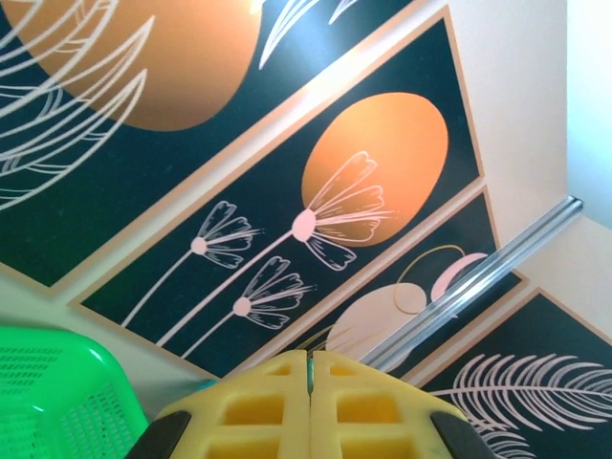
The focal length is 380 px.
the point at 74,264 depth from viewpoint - 46 centimeters
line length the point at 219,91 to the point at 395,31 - 24 centimeters
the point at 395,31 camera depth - 47 centimeters
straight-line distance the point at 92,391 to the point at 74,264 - 17 centimeters
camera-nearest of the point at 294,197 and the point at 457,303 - the point at 294,197
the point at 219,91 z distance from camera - 43 centimeters
